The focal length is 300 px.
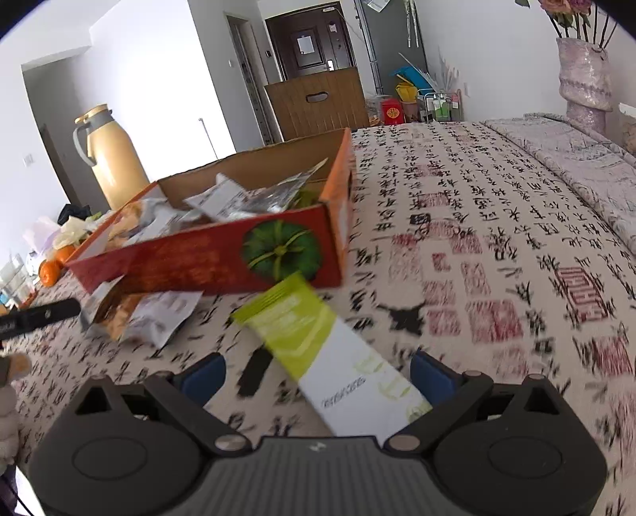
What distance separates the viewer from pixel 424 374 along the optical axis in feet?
0.38

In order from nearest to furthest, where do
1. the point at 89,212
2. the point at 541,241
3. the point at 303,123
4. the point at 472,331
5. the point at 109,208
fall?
the point at 472,331
the point at 541,241
the point at 303,123
the point at 89,212
the point at 109,208

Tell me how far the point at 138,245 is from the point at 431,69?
2889 mm

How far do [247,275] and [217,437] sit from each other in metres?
0.18

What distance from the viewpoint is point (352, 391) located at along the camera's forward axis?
12.4 cm

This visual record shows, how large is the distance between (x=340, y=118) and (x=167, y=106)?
2.31 meters

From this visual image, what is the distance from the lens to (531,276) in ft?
0.59

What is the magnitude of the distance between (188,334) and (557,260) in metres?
0.31

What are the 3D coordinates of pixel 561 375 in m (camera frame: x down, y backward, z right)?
(0.050, -0.120, 0.137)

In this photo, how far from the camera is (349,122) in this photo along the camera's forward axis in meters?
1.09

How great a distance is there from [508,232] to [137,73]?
345.5cm

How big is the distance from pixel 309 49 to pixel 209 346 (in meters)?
4.90

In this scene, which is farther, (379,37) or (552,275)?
(379,37)

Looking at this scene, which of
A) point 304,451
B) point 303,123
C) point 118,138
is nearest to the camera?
point 304,451

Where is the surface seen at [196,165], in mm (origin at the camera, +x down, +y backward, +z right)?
(-1278, -2732, -1286)

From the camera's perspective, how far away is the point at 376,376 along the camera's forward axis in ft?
0.41

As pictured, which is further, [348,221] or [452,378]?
[348,221]

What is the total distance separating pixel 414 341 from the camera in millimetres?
170

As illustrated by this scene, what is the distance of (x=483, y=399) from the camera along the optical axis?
2.87 inches

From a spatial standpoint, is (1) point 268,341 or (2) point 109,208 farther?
(2) point 109,208

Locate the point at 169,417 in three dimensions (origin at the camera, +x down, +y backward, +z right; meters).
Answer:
(0.034, -0.065, -0.039)

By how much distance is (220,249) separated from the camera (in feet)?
0.68

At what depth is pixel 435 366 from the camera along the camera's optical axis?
0.354 ft
